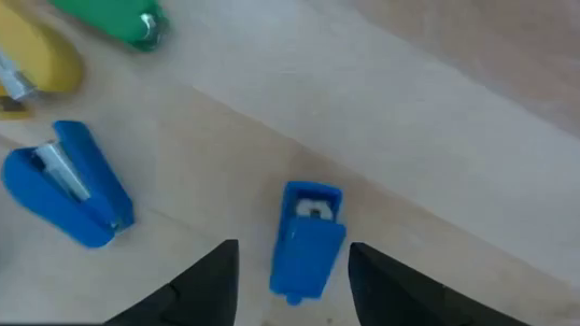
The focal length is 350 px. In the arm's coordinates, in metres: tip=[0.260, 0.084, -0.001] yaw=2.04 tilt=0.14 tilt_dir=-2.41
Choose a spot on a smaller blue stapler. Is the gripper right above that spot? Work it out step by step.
Smaller blue stapler: pixel (307, 239)
Spot straight below the gripper: (296, 254)
Gap right in the picture ≈ 0.003 m
Gap up in the picture ≈ 0.008 m
Picture right, in the arm's axes = (cos(yaw), sin(yaw)) = (cos(2.04), sin(2.04)) = (-0.452, 0.892)
Picture up, in the arm's axes = (-sin(yaw), cos(yaw)) = (-0.892, -0.452)
Move = gap right × picture right + gap up × picture up = 0.003 × (-0.452, 0.892) + 0.008 × (-0.892, -0.452) = (-0.008, -0.001) m
Target = tip + move = (0.260, 0.084) + (-0.008, -0.001) = (0.252, 0.083) m
Distance to move = √((-0.008)² + (-0.001)²) = 0.008 m
Lined up (within 0.02 m)? 0.008 < 0.02, so yes
